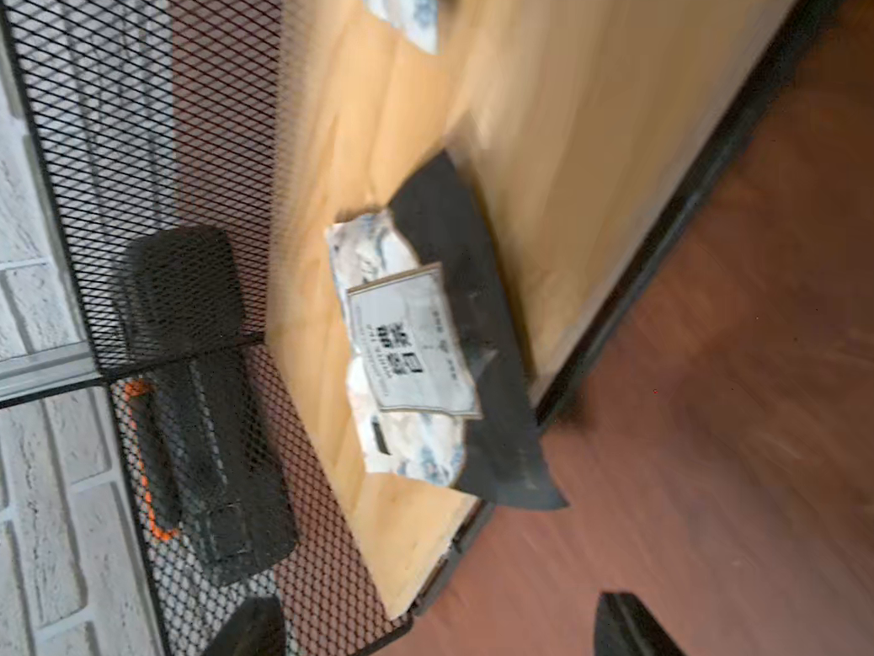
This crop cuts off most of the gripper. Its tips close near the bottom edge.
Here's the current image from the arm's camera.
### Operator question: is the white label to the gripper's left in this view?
yes

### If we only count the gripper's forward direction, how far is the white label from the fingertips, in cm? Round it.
roughly 8 centimeters

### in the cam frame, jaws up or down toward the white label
up

